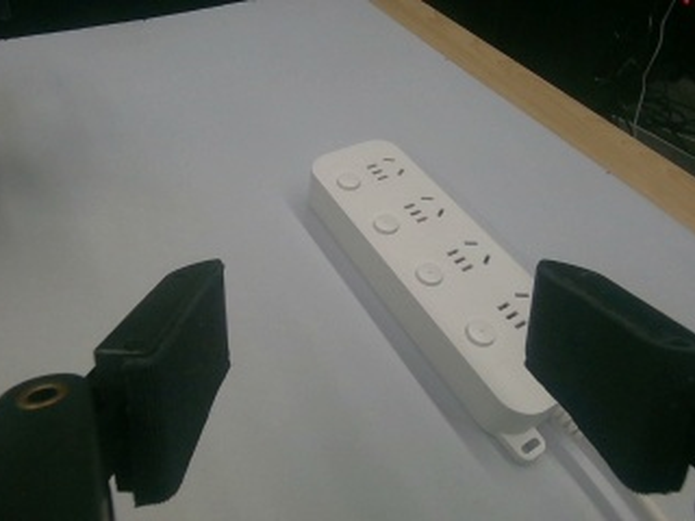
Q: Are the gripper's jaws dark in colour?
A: Yes, they are.
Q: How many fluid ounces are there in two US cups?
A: There are 16 US fluid ounces in two US cups.
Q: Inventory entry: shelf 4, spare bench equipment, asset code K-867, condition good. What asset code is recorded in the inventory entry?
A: The recorded asset code is K-867.
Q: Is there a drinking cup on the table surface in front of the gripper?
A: No, there is not.
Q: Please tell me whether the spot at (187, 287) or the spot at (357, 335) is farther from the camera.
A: spot at (357, 335)
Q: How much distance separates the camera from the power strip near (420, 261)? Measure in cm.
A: 26.7
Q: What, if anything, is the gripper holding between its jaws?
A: Nothing.
